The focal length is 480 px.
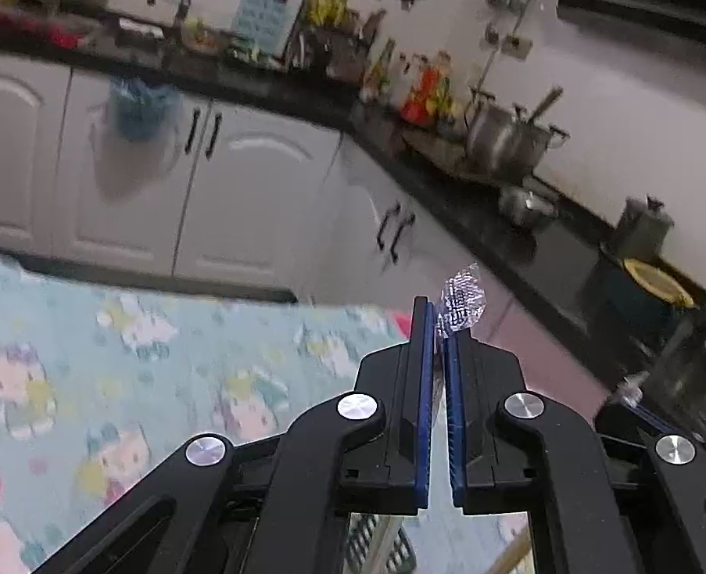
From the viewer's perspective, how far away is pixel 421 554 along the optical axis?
457 mm

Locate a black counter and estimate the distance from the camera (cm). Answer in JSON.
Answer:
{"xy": [510, 218], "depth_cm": 97.3}

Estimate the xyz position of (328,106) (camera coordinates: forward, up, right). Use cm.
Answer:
(140.7, 54.6, -8.4)

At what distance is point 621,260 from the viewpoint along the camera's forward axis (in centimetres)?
100.0

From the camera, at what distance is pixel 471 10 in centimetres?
169.2

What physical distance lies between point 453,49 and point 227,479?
2.022 meters

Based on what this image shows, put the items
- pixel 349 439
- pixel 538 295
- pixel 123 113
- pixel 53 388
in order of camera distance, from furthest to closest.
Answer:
pixel 123 113
pixel 538 295
pixel 53 388
pixel 349 439

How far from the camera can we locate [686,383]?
1.931 ft

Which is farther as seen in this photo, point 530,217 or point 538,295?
point 530,217

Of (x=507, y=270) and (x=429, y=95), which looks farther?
(x=429, y=95)

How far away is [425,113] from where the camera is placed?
155.8cm

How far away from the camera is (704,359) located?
690 millimetres

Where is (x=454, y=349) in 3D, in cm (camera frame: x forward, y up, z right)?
(10.3, -1.4, 2.2)

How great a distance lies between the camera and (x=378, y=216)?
1.203 meters

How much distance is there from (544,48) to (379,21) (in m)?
0.674

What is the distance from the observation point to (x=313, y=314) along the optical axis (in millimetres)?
776

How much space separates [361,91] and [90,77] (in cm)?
102.5

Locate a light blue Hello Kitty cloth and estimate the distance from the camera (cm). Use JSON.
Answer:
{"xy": [41, 406], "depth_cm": 43.6}

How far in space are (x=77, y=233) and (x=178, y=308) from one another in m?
0.861
